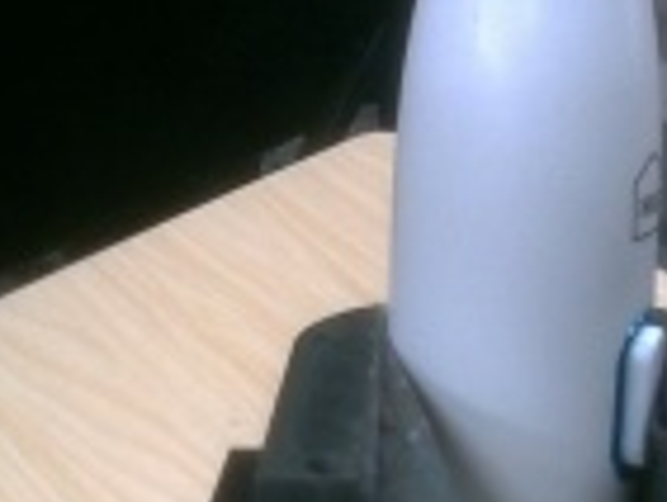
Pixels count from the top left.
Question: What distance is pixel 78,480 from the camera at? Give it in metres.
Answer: 0.407 metres, roughly.

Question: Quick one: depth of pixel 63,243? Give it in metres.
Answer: Around 0.629 metres.

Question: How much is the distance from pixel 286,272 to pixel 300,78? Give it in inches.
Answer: That's roughly 8.8 inches.

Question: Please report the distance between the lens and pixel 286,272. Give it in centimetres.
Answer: 51.1 centimetres from the camera.

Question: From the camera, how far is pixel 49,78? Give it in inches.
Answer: It's roughly 23.3 inches from the lens.

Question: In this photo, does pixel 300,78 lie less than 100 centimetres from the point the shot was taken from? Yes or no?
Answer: yes

